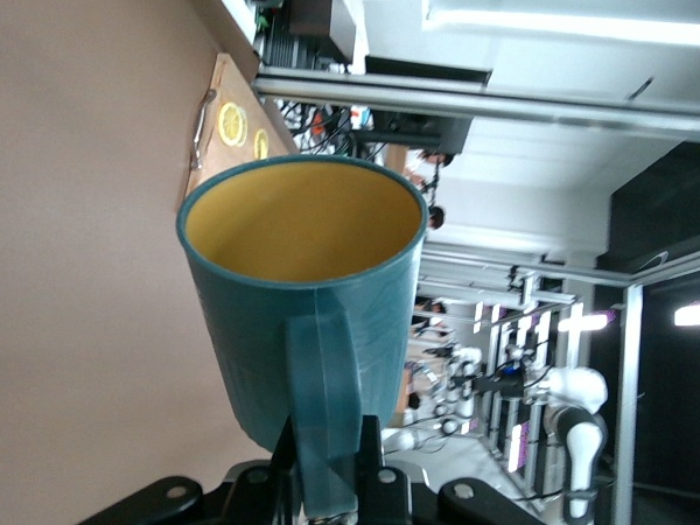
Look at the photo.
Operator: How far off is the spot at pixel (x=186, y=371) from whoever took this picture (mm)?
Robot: 654 millimetres.
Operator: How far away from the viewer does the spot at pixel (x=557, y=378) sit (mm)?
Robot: It's about 988 millimetres away.
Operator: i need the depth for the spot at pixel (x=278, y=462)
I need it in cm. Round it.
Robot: Roughly 13 centimetres.
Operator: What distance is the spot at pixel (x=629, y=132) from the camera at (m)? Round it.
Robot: About 0.70 metres.
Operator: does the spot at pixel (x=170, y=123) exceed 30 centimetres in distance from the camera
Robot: yes
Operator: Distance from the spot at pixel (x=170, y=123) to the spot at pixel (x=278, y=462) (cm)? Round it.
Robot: It's about 51 centimetres.
